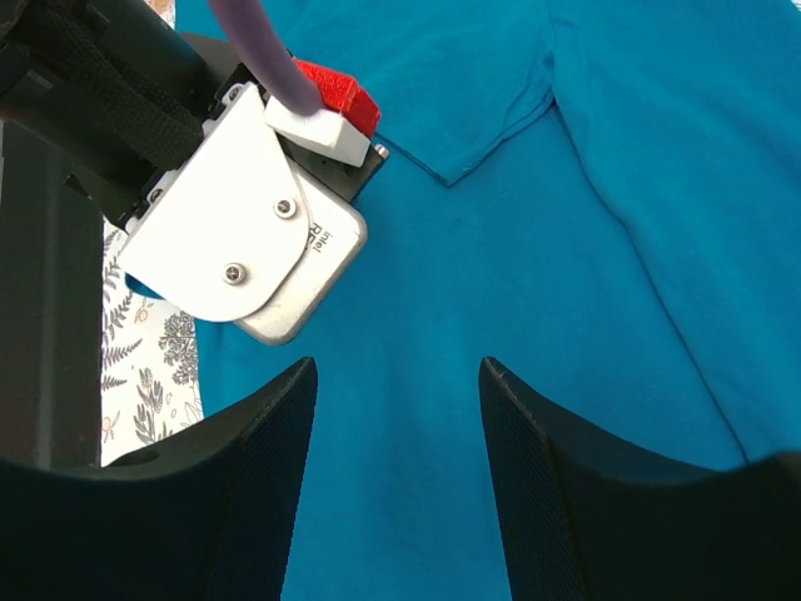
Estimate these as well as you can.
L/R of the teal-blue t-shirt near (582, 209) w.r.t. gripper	right
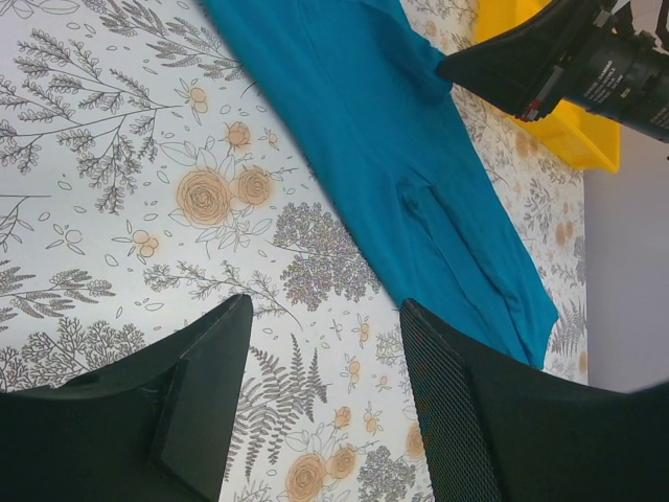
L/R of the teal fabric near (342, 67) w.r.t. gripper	right
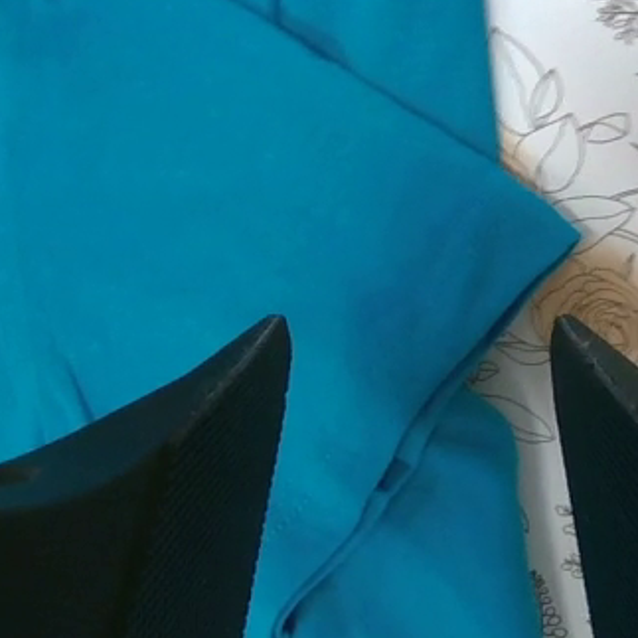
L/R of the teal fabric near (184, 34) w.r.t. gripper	left
